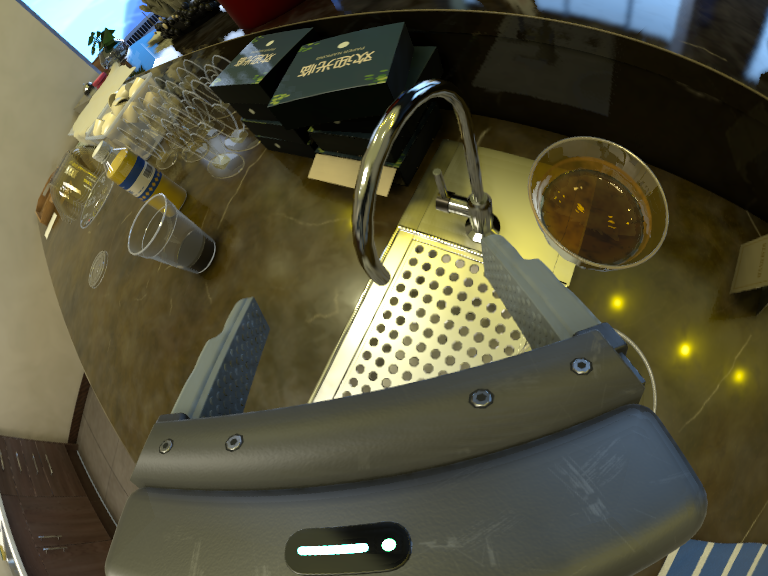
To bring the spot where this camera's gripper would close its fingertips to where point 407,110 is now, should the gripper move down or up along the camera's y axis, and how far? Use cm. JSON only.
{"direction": "up", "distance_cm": 8.0}

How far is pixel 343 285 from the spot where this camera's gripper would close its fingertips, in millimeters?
229

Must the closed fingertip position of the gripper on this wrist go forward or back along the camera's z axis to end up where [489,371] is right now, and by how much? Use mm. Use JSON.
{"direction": "back", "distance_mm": 90}

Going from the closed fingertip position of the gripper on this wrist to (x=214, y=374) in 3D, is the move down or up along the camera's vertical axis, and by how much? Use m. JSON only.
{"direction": "down", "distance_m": 0.031}

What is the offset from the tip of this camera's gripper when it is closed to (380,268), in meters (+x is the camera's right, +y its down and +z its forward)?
(0.005, -0.009, 0.029)

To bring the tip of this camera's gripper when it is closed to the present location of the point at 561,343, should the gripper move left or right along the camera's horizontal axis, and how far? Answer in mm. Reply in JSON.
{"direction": "right", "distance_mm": 44}

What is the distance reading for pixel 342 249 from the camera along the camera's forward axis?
39.5cm

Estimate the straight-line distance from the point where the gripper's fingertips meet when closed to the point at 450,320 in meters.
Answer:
0.191

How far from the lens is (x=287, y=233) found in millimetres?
432

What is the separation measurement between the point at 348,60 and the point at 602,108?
0.273 m

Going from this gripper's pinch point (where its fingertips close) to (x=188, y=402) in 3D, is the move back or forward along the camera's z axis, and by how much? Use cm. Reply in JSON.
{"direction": "back", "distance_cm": 5.9}

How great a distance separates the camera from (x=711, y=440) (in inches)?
7.68

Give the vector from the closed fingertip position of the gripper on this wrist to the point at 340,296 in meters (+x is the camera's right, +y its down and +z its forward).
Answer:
(-0.041, 0.010, 0.223)

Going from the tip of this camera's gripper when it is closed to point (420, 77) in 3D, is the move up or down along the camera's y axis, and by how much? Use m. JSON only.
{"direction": "up", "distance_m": 0.211}

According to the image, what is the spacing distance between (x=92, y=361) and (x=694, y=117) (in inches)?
41.41

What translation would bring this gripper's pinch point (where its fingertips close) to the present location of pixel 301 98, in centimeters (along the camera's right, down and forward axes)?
(-7.0, -17.7, 12.5)

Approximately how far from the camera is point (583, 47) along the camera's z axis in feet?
0.731

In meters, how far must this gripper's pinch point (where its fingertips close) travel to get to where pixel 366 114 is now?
0.212

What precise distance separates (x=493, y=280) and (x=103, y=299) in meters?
0.805

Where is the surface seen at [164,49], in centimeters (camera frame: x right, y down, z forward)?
(-59.7, -64.9, 62.2)
